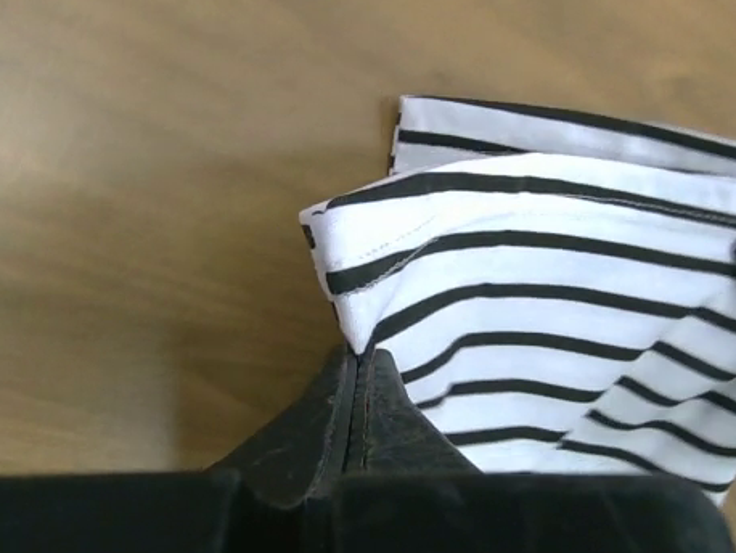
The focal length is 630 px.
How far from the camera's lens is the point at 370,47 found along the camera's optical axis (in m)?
0.273

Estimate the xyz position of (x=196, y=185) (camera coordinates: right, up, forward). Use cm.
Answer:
(-6.5, 3.5, 24.3)

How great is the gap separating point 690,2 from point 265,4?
10.52 inches

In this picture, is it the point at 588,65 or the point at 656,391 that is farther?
the point at 588,65

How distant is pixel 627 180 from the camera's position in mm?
209

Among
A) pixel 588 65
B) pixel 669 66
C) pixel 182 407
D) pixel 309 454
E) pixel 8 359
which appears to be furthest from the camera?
pixel 669 66

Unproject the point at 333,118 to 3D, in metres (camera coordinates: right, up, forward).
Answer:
(-0.014, 0.067, 0.267)

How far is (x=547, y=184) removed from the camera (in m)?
0.202

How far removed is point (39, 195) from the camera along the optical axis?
8.60 inches

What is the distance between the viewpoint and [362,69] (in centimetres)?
27.2

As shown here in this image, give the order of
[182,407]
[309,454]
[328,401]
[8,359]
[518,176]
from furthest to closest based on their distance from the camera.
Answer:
1. [182,407]
2. [8,359]
3. [518,176]
4. [328,401]
5. [309,454]

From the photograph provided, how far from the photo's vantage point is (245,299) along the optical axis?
0.839 ft

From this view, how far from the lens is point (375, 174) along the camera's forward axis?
279 mm

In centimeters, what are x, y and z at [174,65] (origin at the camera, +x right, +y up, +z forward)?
(-7.2, 7.8, 23.6)

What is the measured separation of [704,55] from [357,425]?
387mm

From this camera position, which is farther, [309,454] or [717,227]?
[717,227]

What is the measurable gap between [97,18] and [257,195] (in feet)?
0.272

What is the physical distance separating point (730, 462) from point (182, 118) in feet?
0.865

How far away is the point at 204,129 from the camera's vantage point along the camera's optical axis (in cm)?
24.3

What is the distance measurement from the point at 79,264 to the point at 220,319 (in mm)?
55

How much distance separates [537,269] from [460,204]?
56mm

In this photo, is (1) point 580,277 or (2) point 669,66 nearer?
(1) point 580,277

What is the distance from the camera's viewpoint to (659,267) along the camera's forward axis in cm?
22.3
